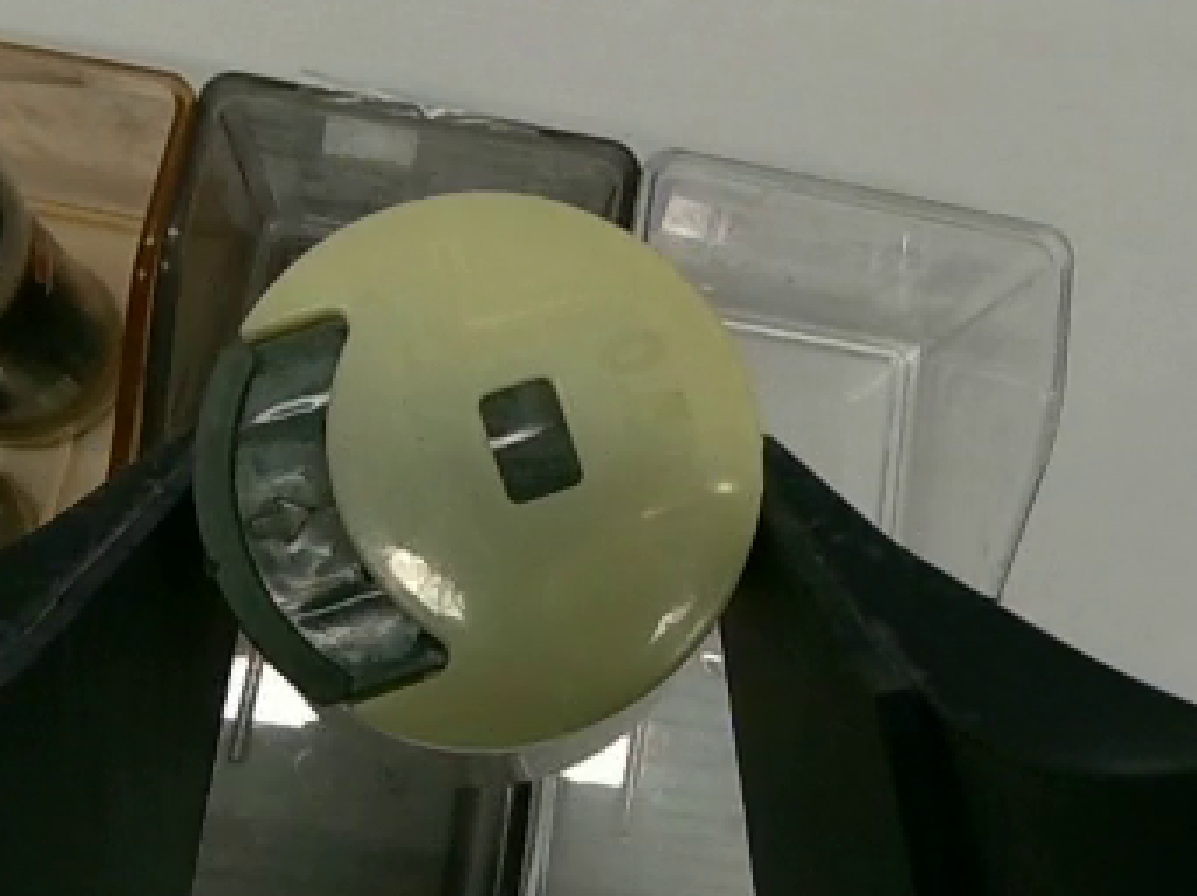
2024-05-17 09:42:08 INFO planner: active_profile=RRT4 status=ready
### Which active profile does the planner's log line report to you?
RRT4

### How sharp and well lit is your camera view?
The view is rather dim and slightly soft, with a few bright glare spots.

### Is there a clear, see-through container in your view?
Yes, there is.

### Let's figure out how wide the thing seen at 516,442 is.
47 millimeters

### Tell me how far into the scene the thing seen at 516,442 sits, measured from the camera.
115 millimeters

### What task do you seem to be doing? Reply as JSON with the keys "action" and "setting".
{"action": "holding a round object between the gripper fingers, perhaps to pick it up or place it", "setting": "above a group of plastic bins"}

